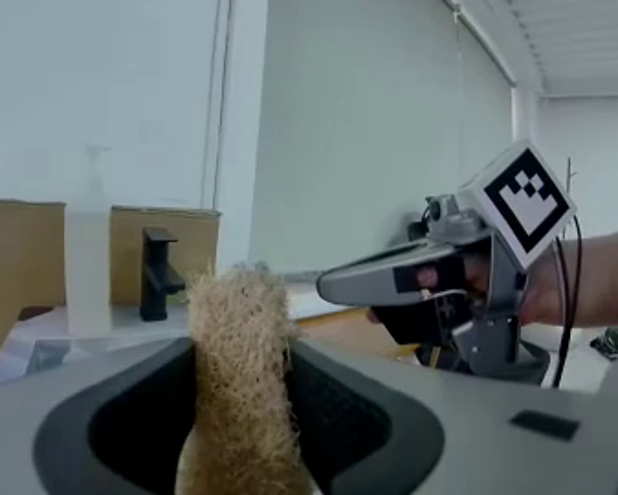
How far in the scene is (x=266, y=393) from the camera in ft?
0.34

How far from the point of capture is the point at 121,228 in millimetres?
464

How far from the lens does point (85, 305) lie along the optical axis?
33.5cm

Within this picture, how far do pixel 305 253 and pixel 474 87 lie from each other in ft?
6.92

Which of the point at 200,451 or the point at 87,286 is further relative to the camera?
the point at 87,286

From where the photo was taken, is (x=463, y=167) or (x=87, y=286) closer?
(x=87, y=286)

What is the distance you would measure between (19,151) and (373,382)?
0.65 meters

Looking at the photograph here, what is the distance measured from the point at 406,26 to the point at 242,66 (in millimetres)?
1324

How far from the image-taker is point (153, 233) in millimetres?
414

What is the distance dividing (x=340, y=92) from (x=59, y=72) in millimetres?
1002

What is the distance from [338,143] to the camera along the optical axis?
1.10 m

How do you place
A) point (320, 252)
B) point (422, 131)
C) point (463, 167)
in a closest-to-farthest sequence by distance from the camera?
point (320, 252) < point (422, 131) < point (463, 167)

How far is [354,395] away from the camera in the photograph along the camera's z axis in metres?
0.08

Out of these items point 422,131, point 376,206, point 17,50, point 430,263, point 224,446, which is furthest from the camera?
point 422,131

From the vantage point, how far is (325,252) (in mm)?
1168

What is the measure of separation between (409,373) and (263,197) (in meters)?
0.88

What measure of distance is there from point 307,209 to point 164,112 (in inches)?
25.76

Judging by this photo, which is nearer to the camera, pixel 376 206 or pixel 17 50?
pixel 17 50

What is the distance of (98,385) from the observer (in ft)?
0.19

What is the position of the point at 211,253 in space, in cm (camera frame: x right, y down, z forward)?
(-21.8, 1.8, 60.3)

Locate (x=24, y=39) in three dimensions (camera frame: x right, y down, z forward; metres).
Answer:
(-0.539, -0.409, 0.259)

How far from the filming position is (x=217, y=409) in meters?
0.10

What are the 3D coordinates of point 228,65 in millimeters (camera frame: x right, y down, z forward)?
(-173, -436, 550)
